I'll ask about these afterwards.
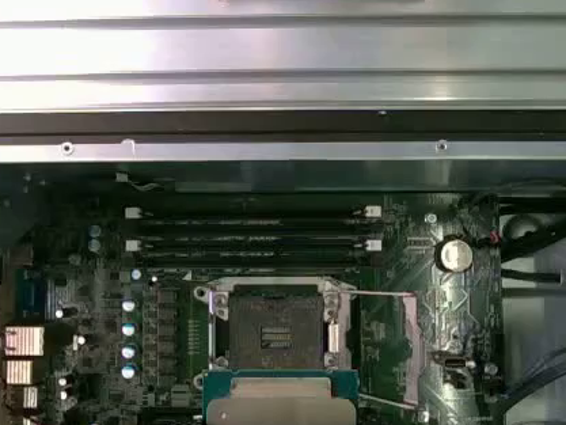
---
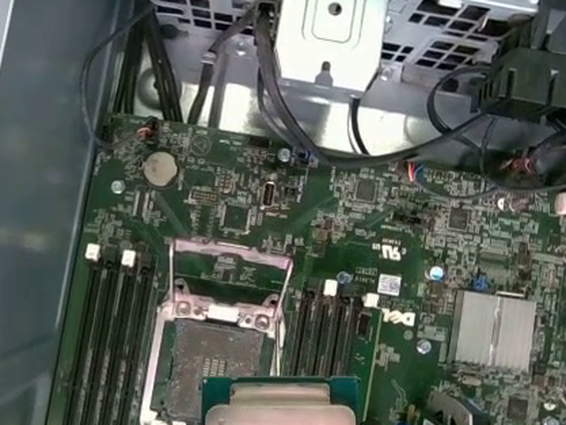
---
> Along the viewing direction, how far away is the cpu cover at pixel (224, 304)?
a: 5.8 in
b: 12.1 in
b
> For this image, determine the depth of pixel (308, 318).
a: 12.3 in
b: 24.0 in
a
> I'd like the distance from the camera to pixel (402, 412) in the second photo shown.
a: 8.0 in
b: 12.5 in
b
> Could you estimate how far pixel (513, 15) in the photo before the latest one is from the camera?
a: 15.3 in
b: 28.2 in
a
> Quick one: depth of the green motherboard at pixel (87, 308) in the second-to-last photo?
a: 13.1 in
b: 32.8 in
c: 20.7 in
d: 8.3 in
a
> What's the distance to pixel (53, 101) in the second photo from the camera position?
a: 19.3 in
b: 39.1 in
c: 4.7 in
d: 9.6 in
d
